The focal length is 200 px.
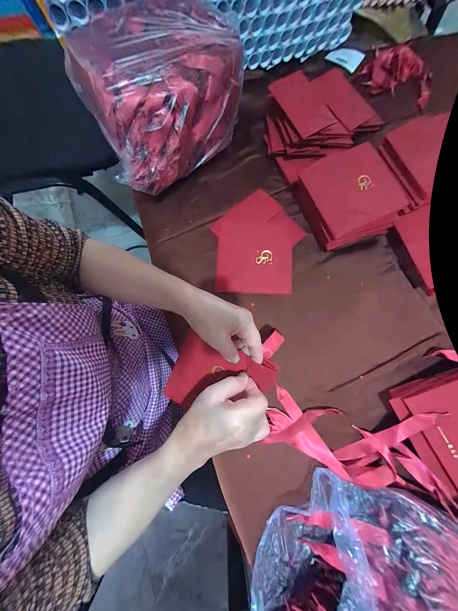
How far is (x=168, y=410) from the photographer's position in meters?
0.42

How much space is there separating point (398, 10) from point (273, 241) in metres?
0.85

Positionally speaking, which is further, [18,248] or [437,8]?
[437,8]

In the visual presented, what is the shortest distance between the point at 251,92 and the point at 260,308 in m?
0.51

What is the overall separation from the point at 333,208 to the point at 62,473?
1.608ft

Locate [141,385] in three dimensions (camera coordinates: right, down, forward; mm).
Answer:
(-158, 146, 371)

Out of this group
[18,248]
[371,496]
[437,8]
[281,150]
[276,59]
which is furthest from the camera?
[437,8]

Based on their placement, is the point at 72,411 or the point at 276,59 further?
the point at 276,59

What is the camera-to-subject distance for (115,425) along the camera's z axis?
0.33 metres

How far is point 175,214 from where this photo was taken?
16.43 inches

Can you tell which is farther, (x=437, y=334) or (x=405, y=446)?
(x=437, y=334)

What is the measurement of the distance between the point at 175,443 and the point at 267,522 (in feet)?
0.70

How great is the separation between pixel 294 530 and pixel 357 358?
284mm

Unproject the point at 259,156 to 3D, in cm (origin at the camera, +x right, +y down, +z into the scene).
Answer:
(6.5, -32.0, 43.9)

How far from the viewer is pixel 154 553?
2.358ft

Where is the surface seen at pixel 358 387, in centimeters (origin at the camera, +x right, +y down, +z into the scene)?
(22.4, 14.2, 35.4)

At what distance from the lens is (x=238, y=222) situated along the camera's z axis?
0.40 meters

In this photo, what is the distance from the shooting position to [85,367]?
0.781 ft

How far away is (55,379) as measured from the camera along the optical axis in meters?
0.21

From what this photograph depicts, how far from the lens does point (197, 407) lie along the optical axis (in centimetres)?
24.5

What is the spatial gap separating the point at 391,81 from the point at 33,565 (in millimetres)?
1011

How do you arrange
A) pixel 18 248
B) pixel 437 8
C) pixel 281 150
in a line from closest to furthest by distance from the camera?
pixel 18 248 → pixel 281 150 → pixel 437 8

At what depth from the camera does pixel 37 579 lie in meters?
0.19
